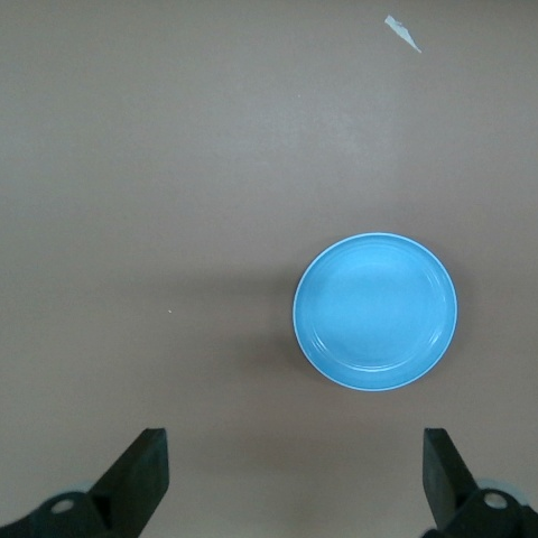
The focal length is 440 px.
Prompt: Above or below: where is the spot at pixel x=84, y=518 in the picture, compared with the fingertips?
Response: below

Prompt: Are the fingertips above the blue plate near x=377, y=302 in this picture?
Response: no

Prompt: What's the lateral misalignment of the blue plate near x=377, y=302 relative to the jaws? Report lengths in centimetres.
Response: right 7.5

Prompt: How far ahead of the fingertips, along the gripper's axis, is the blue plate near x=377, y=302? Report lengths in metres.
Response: 0.372

